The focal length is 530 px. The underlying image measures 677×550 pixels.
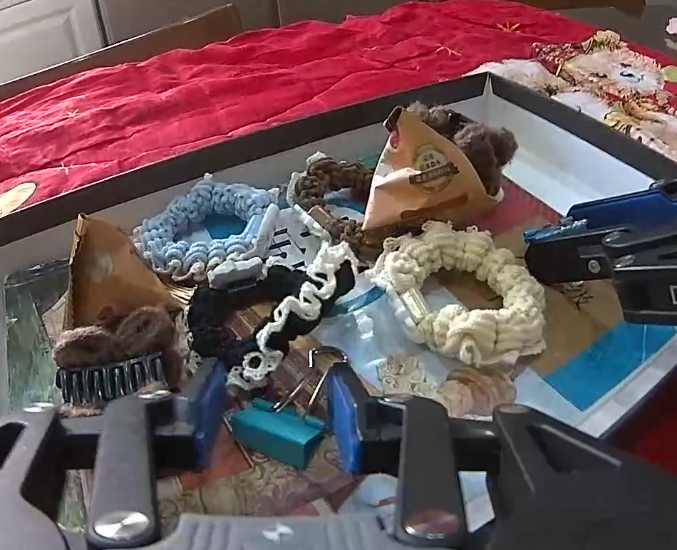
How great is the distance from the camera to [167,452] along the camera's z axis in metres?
0.10

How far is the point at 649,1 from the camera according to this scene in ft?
2.83

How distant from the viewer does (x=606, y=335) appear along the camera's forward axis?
191mm

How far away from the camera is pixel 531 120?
0.30 meters

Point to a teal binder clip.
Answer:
(278, 437)

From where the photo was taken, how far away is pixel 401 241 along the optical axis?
0.693 ft

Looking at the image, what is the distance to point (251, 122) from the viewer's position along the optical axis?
362mm

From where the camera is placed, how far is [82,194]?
23.2 cm

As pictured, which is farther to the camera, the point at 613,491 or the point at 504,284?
the point at 504,284

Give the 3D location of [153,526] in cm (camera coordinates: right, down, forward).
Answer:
(-2.3, 3.4, 6.1)

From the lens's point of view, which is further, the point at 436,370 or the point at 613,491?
the point at 436,370

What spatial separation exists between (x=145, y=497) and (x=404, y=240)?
0.16m

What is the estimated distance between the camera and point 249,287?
0.654ft

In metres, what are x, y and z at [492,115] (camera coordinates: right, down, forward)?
(0.102, -0.103, 0.326)

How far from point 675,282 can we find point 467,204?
0.10m

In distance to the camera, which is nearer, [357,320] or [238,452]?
[238,452]

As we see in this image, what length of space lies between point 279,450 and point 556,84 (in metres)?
0.38

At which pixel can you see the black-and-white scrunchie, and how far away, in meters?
(286, 319), 0.168 meters
